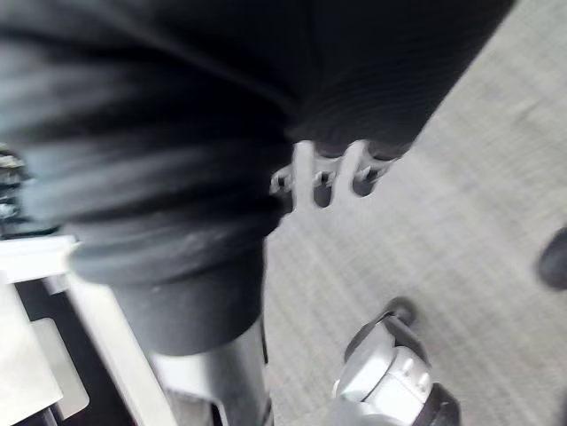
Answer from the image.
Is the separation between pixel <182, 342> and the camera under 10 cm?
Yes.
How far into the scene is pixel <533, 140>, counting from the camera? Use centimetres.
44.6 cm.
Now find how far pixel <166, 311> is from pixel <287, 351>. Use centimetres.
70.7 cm.
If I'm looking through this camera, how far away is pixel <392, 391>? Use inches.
9.9 in.
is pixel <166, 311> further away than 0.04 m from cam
Yes.
